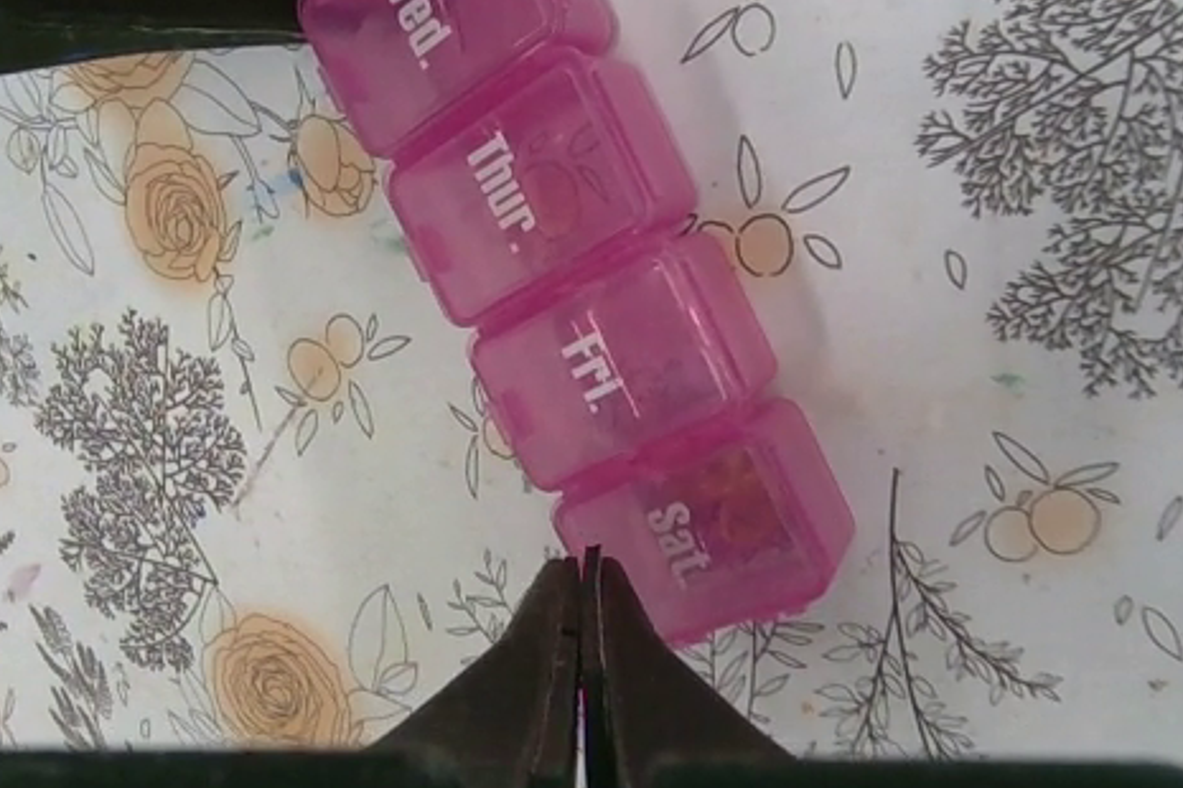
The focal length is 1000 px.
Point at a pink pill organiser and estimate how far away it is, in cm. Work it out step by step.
Pixel: (454, 13)
Edges: (417, 265), (669, 139)
Size in the image = √((669 − 417)² + (265 − 139)²) = 282 px
Actual size ≈ 4.2 cm
Depth = focal length × actual size ÷ size in the image = 1000 × 4.2 ÷ 282 = 14.9 cm
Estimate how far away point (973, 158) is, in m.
0.140
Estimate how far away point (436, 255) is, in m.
0.152
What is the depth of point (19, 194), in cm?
21.2
